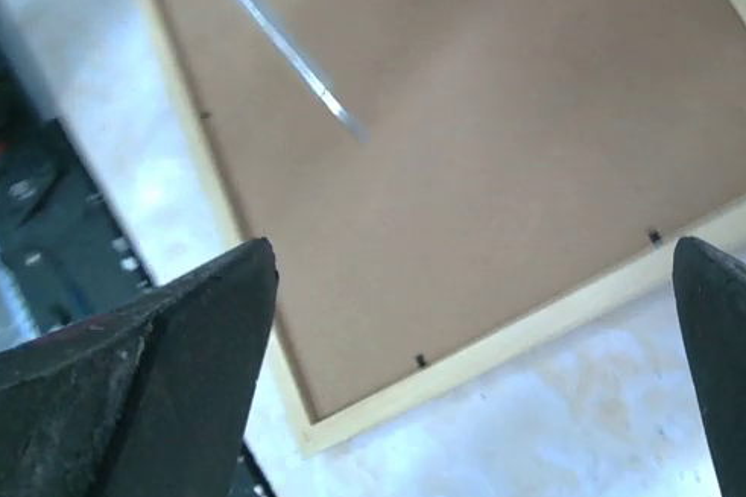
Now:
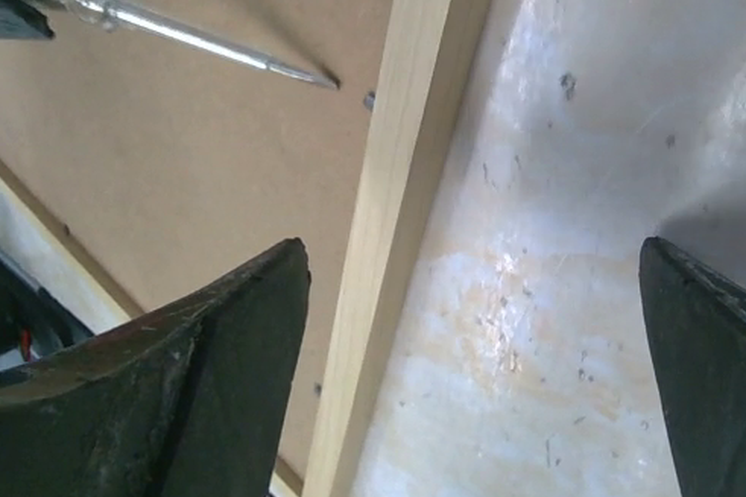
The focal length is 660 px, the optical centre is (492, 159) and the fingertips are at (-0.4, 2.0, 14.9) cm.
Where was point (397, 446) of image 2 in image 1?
[445, 421]
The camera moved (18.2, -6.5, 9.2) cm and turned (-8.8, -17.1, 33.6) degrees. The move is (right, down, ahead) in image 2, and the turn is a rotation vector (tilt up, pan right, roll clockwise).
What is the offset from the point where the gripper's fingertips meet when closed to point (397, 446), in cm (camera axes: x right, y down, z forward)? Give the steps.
Match in image 1: (445, 421)
Lens distortion: small
Corrected for the turn = (445, 421) rotated by (8.8, 17.1, -33.6) degrees = (759, 250)
Parallax in x = 759 - 397 = 362 px
Pixels from centre = 759 - 492 = 267 px
Depth = (focal length * move right - pixels from centre * move ahead) / parallax = (660 * 18.2 - 267 * 9.2) / 362 = (12012 - 2456.4) / 362 = 9555.6 / 362 = 26.4 cm
Right of the camera ~ -3.9 cm
Down from the camera ~ 11.6 cm
From the fingertips = (right, down, depth) - fingertips = (-3.9, 11.6, 26.4) - (-0.4, 2.0, 14.9) = (-3.5, 9.6, 11.5) cm
Is that point where the fingertips would close? no
